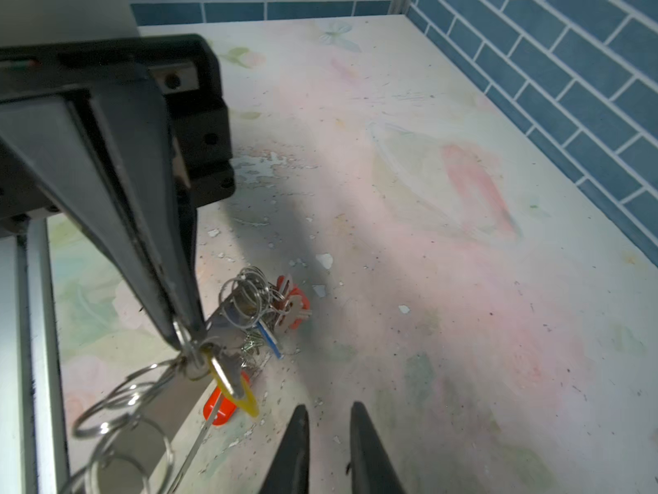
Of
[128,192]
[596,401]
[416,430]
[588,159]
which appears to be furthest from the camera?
[588,159]

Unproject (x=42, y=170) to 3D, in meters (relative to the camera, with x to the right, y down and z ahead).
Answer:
(-0.080, -0.020, 0.078)

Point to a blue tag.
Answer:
(270, 340)

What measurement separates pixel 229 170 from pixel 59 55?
0.067 meters

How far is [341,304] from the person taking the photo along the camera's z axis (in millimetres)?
290

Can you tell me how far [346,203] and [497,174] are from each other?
0.264 metres

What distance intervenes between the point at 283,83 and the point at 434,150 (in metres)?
0.261

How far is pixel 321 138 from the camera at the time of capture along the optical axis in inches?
16.17

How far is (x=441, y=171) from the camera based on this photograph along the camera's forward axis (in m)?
0.425

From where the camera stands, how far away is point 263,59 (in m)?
0.483

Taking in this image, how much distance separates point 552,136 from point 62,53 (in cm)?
65.9

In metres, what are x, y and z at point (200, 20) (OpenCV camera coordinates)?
(-0.245, -0.403, 0.544)

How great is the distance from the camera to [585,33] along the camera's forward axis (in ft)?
1.452

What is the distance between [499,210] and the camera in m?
0.409

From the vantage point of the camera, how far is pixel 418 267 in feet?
1.091

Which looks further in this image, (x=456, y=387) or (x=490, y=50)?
(x=490, y=50)

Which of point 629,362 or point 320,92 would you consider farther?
point 320,92

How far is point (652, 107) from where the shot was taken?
401 mm
